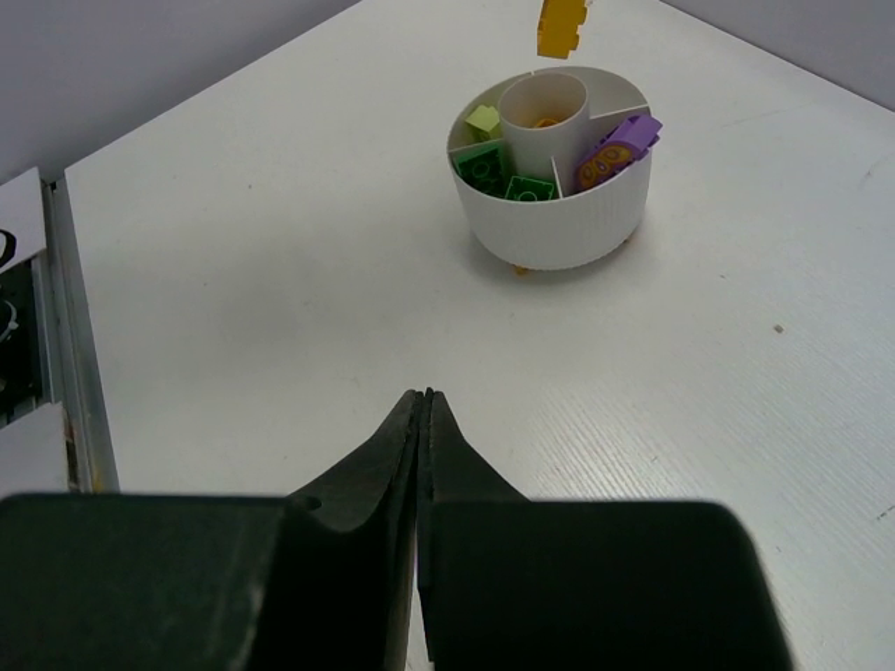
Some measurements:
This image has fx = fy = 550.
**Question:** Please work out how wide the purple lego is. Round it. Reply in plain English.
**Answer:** The physical width of the purple lego comes out to 2 cm.

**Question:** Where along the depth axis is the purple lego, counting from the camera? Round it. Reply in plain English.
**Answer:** From the viewpoint of this photo, the purple lego is 35 cm away.

